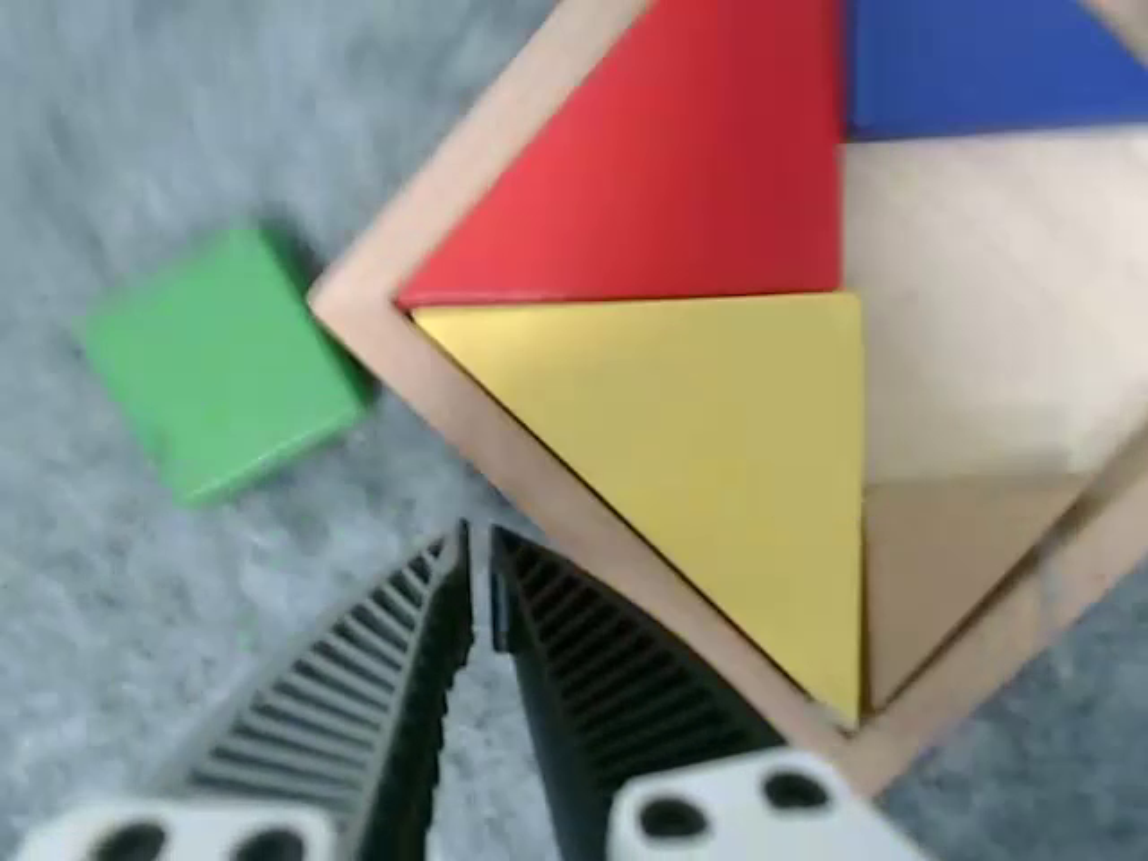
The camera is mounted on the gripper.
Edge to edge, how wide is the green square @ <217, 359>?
3.5 cm
